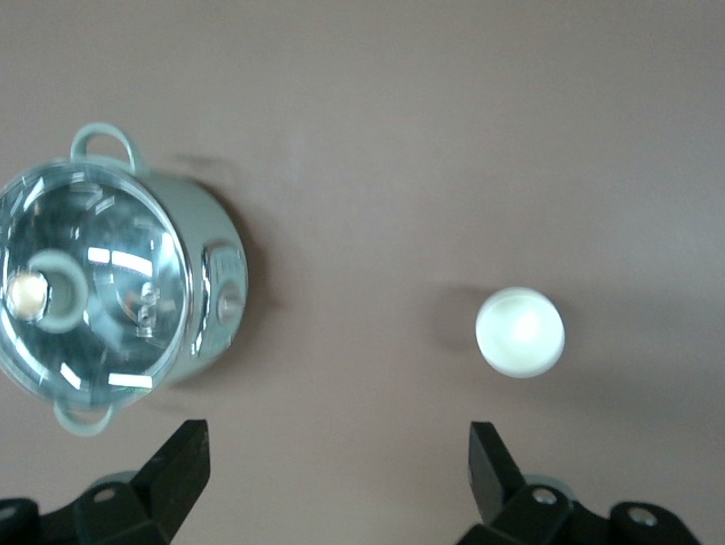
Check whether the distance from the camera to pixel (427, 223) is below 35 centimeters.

no

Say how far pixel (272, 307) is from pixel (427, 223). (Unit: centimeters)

Measured point to point, pixel (272, 307) and pixel (427, 223) are 20.9 centimeters apart.

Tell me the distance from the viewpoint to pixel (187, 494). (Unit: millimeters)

The camera is separated from pixel (187, 494) by 136 millimeters.

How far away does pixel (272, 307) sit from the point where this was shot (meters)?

The range from the camera to pixel (272, 307) is 0.532 meters.

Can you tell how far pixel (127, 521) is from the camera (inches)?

In camera coordinates, pixel (127, 521) has a depth of 3.9 inches.

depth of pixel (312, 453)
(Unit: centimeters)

Pixel (312, 453) appears at a camera distance of 53.8 centimeters.

